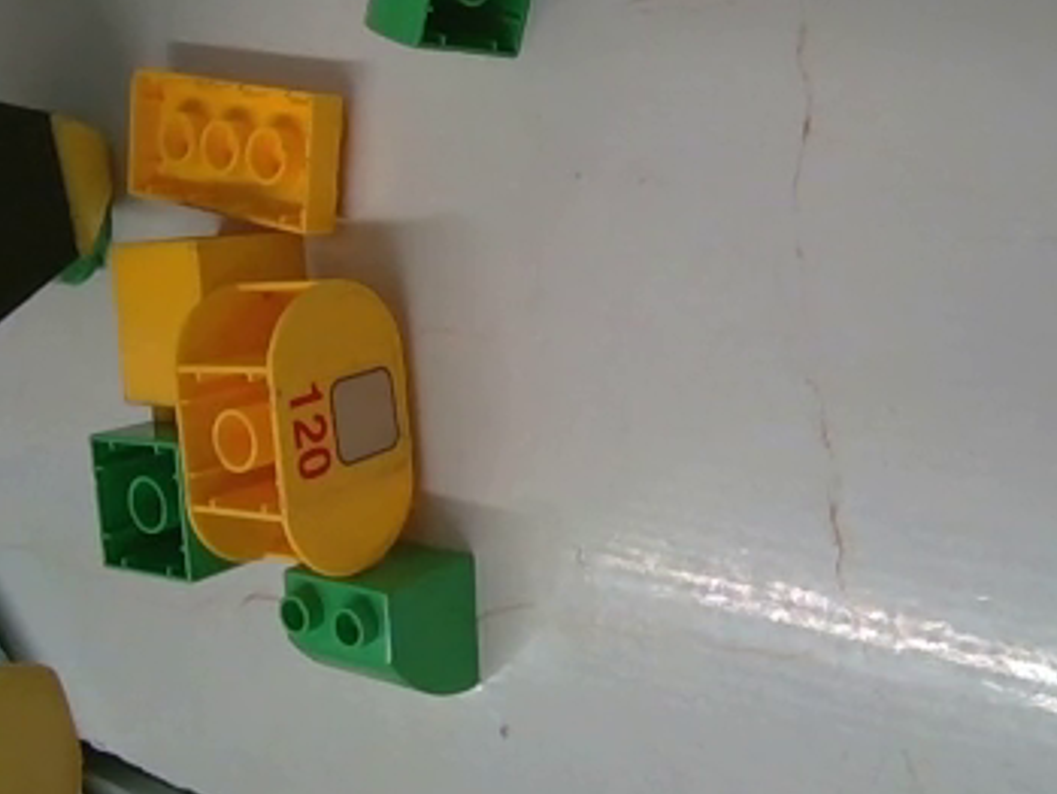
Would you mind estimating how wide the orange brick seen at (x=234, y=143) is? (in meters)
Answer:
Probably around 0.031m.
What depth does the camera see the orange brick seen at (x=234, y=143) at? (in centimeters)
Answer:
It's roughly 27.9cm from the lens.
